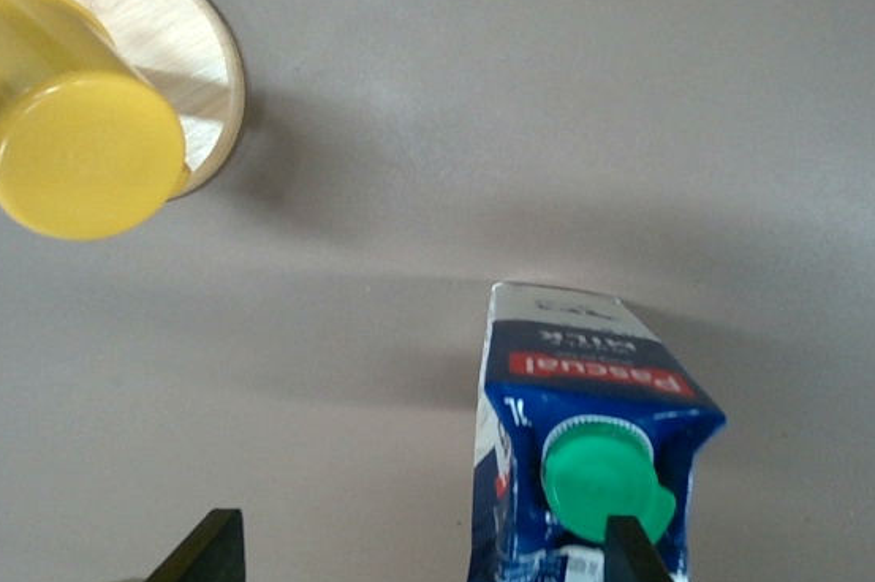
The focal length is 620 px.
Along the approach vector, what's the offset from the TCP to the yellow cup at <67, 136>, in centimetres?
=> 5.0cm more.
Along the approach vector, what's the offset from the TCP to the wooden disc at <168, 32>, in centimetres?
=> 19.2cm more.
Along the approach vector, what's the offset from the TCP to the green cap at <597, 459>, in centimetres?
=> 0.6cm more.
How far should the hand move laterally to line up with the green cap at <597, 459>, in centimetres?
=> Should be 4.7cm right.
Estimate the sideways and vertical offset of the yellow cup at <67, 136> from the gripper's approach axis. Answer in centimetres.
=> Go 12.3cm left and 11.9cm up.
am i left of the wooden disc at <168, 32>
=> Nope
